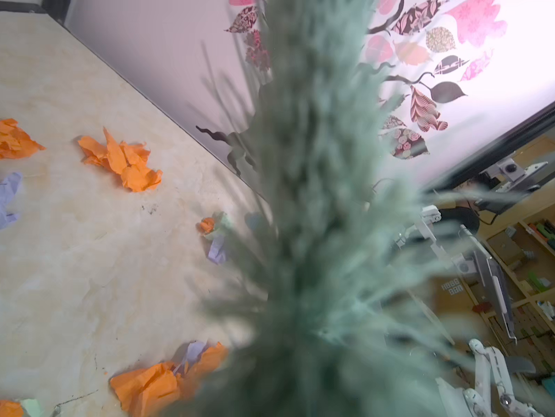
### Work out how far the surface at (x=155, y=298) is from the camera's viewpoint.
38.3 cm

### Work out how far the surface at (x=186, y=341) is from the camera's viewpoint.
38.2 cm

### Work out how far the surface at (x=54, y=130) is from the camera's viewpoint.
41.4 cm

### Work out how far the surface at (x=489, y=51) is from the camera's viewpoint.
49.4 cm

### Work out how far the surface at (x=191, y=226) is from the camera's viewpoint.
49.7 cm

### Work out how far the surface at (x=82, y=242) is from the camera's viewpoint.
35.7 cm

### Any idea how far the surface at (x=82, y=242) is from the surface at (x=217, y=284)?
21.7 cm

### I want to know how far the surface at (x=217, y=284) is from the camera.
47.2 cm

